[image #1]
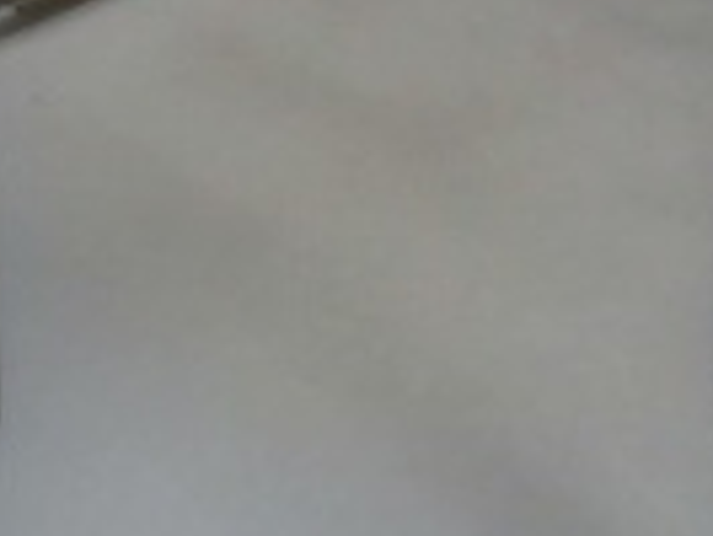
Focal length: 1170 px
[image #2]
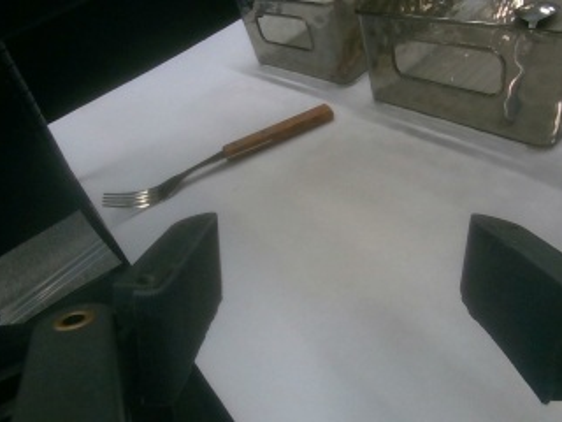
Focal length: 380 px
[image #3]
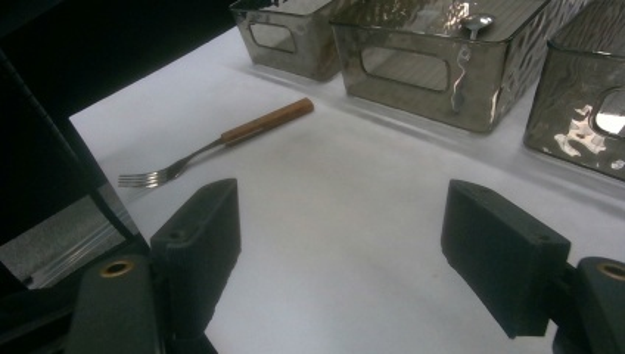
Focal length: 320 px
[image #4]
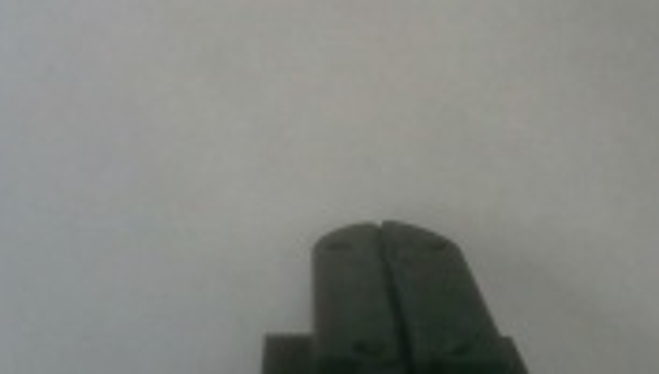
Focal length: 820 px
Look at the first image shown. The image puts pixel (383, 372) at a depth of 22.3 centimetres.
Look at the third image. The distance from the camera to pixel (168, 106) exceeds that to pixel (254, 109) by 5.7 centimetres.
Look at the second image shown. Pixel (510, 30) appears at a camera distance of 19.8 centimetres.
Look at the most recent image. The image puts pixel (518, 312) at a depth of 11.0 centimetres.
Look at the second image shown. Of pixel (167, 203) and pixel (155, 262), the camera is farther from pixel (167, 203).
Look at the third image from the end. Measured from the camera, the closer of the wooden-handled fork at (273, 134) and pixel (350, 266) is pixel (350, 266).
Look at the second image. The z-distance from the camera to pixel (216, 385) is 19.6 centimetres.
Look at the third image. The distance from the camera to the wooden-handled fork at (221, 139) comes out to 31.8 centimetres.
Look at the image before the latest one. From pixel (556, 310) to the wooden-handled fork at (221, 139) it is 29.5 centimetres.
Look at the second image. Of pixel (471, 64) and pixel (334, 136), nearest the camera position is pixel (471, 64).
